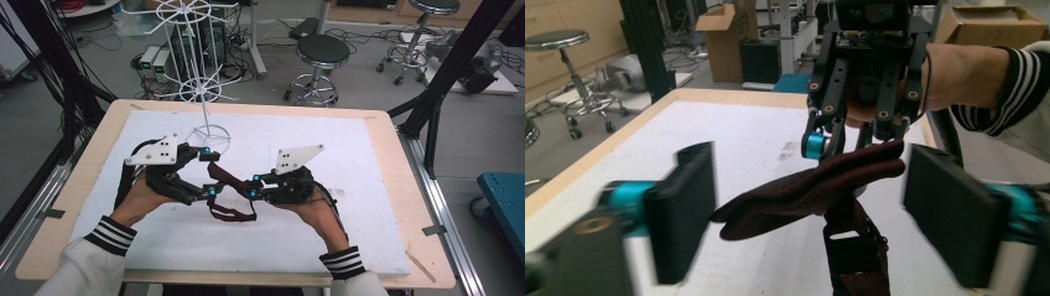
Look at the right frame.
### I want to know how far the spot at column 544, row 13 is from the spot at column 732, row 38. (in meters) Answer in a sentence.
Going straight from the spot at column 544, row 13 to the spot at column 732, row 38 covers 1.597 meters.

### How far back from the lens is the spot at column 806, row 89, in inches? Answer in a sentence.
Relative to the camera, the spot at column 806, row 89 sits at a depth of 68.8 inches.

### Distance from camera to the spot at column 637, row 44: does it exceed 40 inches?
Yes.

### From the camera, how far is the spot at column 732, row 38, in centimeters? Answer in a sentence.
From where the picture was taken, the spot at column 732, row 38 is about 217.2 centimeters away.

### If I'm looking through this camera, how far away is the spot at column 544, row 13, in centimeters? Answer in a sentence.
From the viewpoint of this photo, the spot at column 544, row 13 is 229.5 centimeters away.

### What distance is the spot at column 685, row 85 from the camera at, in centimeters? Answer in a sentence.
Seen from the camera, the spot at column 685, row 85 lies at a depth of 240.9 centimeters.

